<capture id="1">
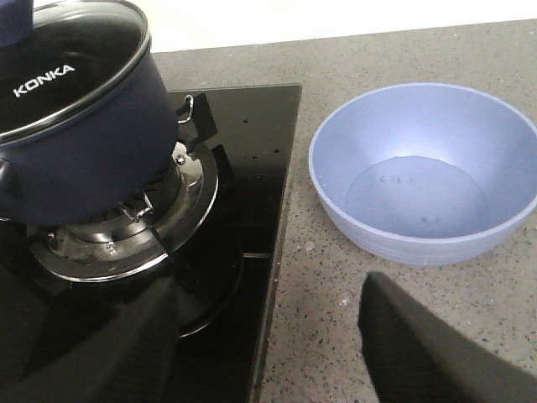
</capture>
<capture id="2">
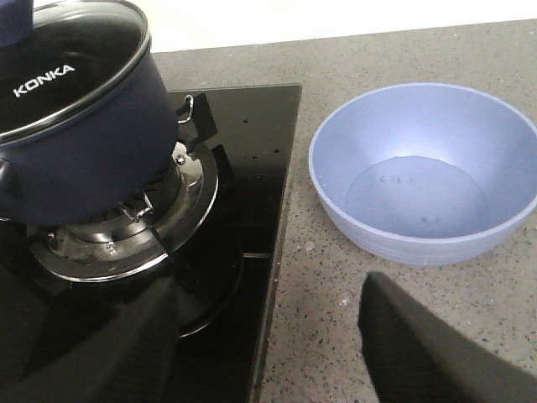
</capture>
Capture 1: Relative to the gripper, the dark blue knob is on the left.
